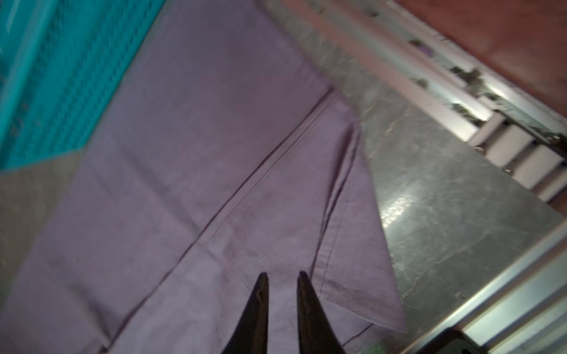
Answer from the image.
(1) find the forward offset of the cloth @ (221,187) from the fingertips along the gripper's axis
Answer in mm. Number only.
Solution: 150
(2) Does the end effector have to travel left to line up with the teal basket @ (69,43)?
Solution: Yes
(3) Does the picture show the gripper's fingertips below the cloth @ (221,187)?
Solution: Yes
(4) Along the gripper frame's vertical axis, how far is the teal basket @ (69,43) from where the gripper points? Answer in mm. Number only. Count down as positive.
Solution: -104
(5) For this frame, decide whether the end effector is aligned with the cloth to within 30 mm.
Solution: No
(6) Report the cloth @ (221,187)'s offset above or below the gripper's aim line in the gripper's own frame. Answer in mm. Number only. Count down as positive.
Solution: 39
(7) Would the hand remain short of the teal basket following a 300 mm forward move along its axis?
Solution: No
